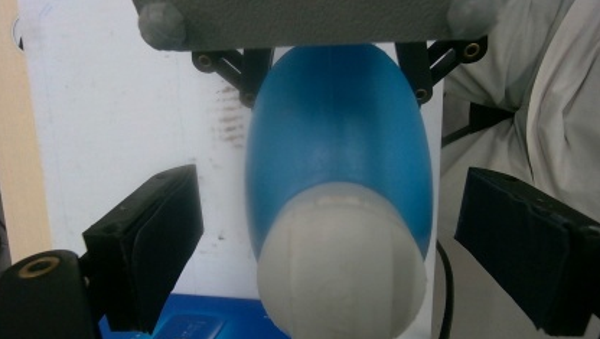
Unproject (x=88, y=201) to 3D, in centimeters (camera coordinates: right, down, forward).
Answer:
(-27.8, 4.2, 40.9)

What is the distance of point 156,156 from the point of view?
388 mm

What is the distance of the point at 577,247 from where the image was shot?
0.236ft

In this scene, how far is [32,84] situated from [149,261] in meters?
0.456

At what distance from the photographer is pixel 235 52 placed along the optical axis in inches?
4.37

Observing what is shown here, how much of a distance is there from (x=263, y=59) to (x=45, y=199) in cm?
47.3

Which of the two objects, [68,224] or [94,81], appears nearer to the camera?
[94,81]

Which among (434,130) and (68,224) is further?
(68,224)

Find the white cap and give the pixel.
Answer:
(342, 263)

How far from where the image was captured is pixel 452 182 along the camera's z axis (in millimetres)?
477

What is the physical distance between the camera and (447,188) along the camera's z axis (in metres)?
0.477

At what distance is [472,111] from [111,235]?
23.80 inches

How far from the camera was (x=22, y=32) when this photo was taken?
1.278 ft

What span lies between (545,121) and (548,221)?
427mm

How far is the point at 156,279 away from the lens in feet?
0.287

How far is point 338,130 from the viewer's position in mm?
70

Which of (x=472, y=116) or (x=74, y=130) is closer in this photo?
(x=74, y=130)

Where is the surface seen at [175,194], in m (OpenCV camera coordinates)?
(-0.040, 0.008, 0.099)
